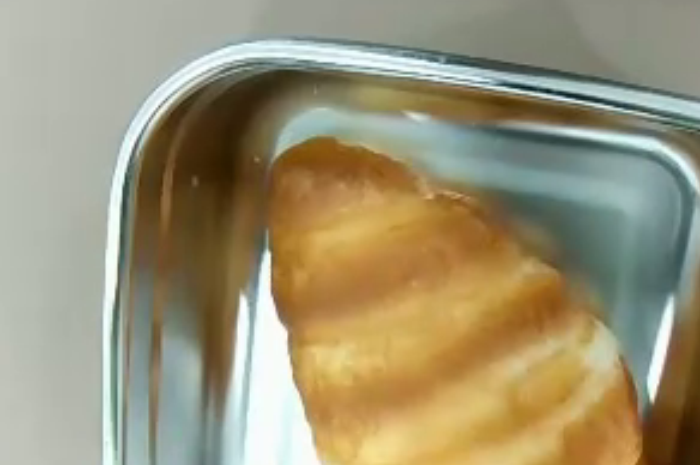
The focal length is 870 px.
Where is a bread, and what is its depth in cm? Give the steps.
Location: (471, 408)
Endpoints: (318, 455), (619, 355)
Apparent size = sqrt((619 - 318)^2 + (455 - 355)^2) = 317 px
Actual size: about 6.2 cm
Distance from the camera = focal length * actual size / apparent size = 870 * 6.2 / 317 = 17.0 cm
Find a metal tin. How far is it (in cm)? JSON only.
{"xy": [696, 226], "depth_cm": 18.5}
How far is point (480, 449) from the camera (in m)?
0.158
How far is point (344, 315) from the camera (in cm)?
16.3
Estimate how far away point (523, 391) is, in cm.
15.9
